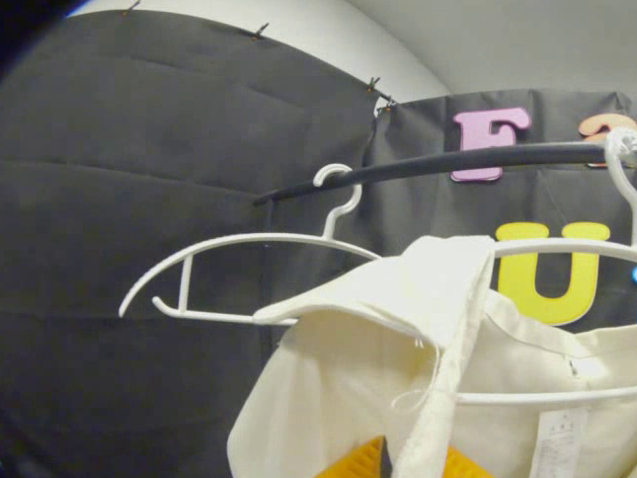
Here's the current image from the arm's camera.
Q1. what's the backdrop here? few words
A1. black sheeting with colorful letters

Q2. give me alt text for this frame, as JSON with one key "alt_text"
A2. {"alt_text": "Cream garment and white plastic hangers on a dark rail in front of a black backdrop with colorful letters"}

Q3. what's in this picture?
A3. A cream garment and white hangers are on a dark rail, with black sheeting and colorful letters behind them.

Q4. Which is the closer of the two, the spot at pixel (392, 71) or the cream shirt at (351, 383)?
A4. the cream shirt at (351, 383)

